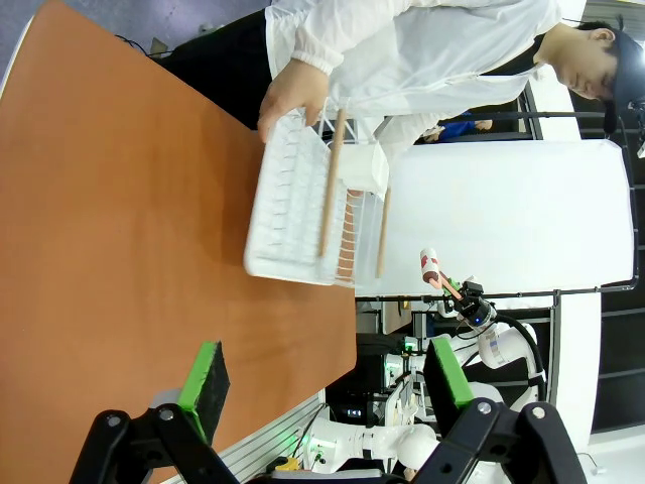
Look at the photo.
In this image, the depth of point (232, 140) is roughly 64.5 cm.
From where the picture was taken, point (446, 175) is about 208.0 cm away.
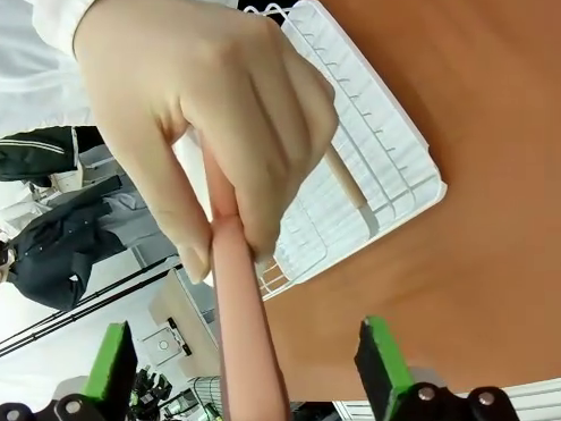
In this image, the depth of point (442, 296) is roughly 52.6 cm.
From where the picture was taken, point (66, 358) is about 289.0 cm away.
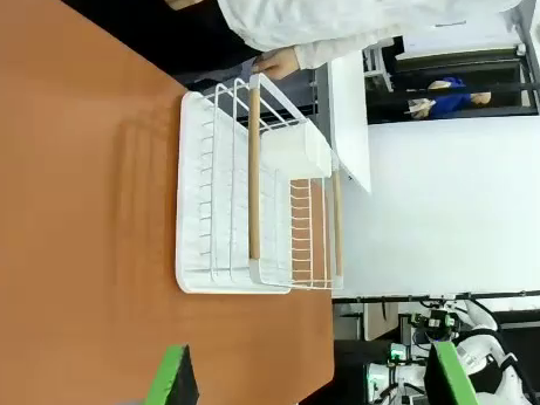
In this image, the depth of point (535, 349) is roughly 262.6 cm.
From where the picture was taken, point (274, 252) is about 89.1 cm away.
